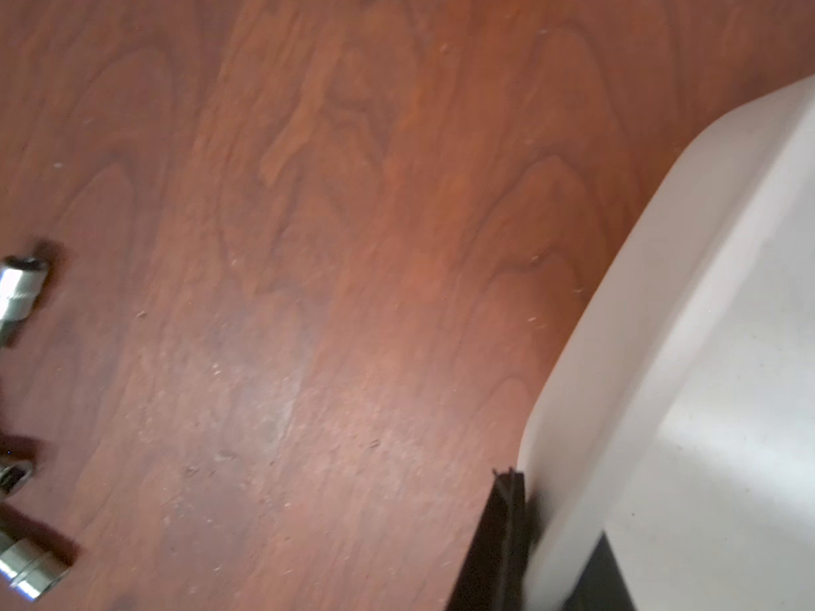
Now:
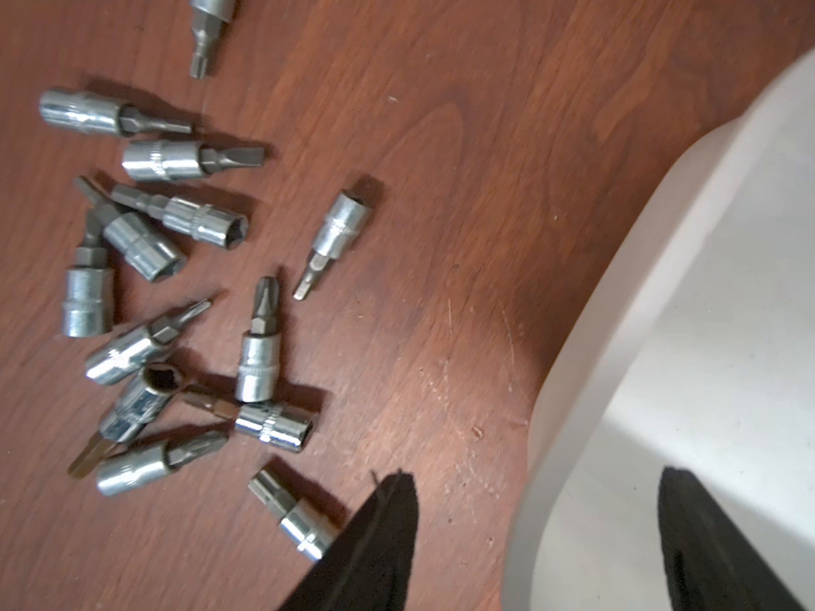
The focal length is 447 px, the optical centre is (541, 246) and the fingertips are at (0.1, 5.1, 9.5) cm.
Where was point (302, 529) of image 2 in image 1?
[16, 567]
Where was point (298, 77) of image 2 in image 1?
out of view
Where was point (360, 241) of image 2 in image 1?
[46, 300]
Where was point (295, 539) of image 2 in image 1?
[7, 577]
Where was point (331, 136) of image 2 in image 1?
[6, 205]
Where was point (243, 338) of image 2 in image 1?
out of view
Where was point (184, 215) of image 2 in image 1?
out of view
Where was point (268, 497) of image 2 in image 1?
out of view
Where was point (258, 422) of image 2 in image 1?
out of view
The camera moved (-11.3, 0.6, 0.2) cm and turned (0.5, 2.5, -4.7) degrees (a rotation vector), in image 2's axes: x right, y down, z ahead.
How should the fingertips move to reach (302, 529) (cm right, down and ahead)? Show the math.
Same point in image 1: (16, 567)
Lens distortion: small
Without the rotation = (16, 567) rotated by (-0.5, -2.5, 4.7) degrees = (-63, 544)
Parallax in x = -63 - 302 = -365 px
Pixels from centre = -63 - 541 = -604 px
Depth = (focal length · move right - pixels from centre · move ahead) / parallax = (447 · (-11.3) - (-604) · 0.2) / (-365) = (-5051.1 - (-120.8)) / (-365) = -4930.3 / (-365) = 13.5 cm
Right of the camera ≈ -7.2 cm
Down from the camera ≈ 8.0 cm
From the fingertips = (right, down, depth) - fingertips = (-7.2, 8.0, 13.5) - (0.1, 5.1, 9.5) = (-7.3, 2.9, 4.0) cm
Is that point where the fingertips would close? no
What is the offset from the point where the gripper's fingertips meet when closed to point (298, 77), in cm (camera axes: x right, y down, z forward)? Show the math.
Same point in image 1: out of view, so can't triangulate
Depth by eye ≈ 12.9 cm
Right of the camera ≈ -7.0 cm
Down from the camera ≈ -4.6 cm
From the fingertips = (right, down, depth) - fingertips = (-7.0, -4.6, 12.9) - (0.1, 5.1, 9.5) = (-7.1, -9.7, 3.4) cm
Is that point where the fingertips would close? no
